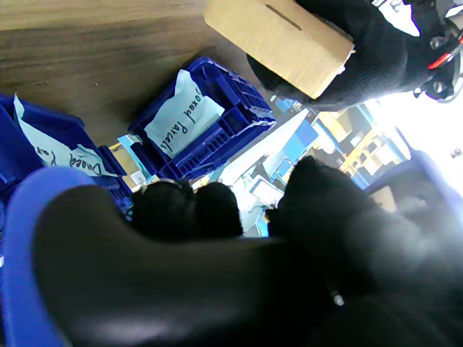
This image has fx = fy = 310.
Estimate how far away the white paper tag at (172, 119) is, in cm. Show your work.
Actual size ≈ 12.5 cm
Endpoints: (151, 140), (201, 92)
Size in pixels = √((201 − 151)² + (140 − 92)²) = 69 px
Distance = focal length × actual size / size in pixels = 310 × 12.5 / 69 = 56.2 cm
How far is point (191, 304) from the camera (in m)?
0.07
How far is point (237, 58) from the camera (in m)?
0.64
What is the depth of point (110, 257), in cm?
7.3
